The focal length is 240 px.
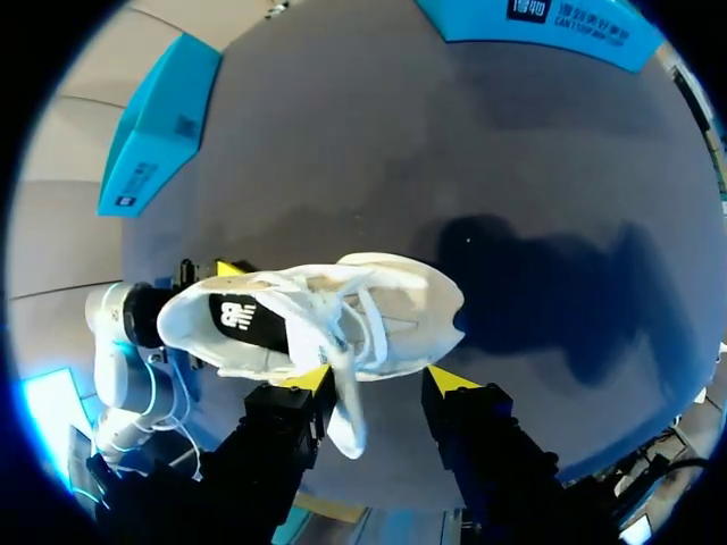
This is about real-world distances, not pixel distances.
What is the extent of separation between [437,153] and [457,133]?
3.0cm

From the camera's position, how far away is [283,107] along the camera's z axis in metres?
0.23

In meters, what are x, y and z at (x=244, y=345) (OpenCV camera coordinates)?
(-0.146, 0.072, 0.223)

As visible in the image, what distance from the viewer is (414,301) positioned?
149 millimetres

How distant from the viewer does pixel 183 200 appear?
0.961 feet

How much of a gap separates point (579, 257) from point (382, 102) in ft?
0.82

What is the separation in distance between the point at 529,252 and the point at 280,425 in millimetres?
218

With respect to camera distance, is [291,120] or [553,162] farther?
[291,120]

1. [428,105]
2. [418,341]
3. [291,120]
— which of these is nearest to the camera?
[418,341]

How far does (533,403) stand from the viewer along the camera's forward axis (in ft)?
0.63

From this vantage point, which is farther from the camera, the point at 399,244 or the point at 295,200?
the point at 295,200

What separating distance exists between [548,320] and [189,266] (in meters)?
0.39

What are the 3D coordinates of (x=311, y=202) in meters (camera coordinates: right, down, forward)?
(-0.069, -0.079, 0.230)

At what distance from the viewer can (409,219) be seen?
20.7 centimetres

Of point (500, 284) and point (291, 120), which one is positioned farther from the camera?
point (291, 120)

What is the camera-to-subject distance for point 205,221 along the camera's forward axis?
277mm

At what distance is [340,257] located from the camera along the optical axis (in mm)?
227

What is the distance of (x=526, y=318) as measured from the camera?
18.9 cm

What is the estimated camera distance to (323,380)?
10.0cm

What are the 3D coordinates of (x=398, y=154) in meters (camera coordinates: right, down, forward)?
(0.018, -0.117, 0.203)

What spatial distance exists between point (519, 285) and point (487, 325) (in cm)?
4.6

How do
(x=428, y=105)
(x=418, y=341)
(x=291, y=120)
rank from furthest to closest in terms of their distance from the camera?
(x=291, y=120) → (x=428, y=105) → (x=418, y=341)

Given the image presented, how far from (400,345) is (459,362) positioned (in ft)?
0.31
